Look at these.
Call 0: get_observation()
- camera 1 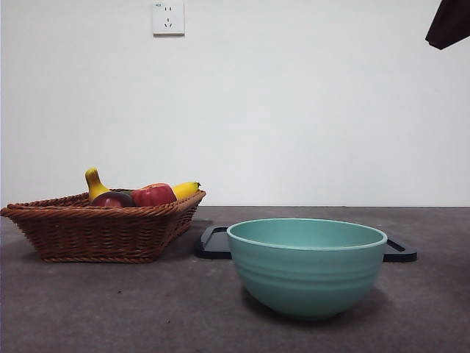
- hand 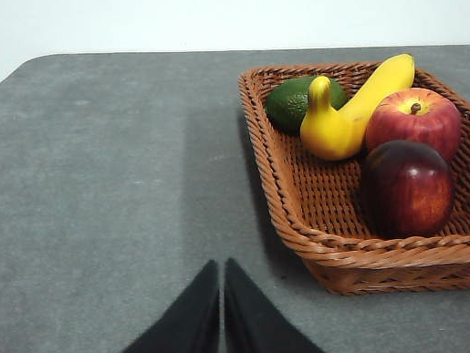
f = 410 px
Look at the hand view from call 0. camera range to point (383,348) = 23.6 centimetres
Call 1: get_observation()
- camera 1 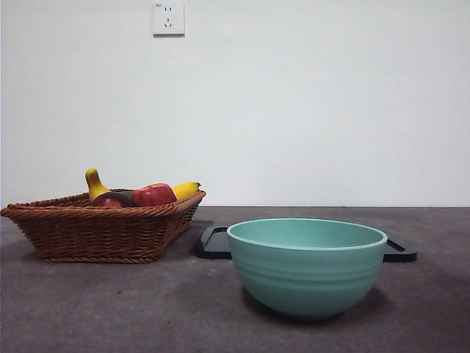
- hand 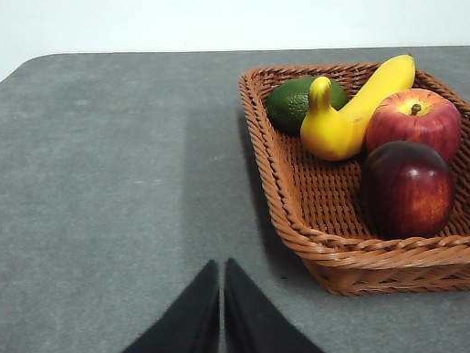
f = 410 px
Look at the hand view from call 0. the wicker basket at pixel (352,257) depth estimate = 21.1 centimetres
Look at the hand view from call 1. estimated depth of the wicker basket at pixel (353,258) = 21.1 centimetres
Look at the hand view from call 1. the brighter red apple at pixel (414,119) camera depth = 31.7 centimetres
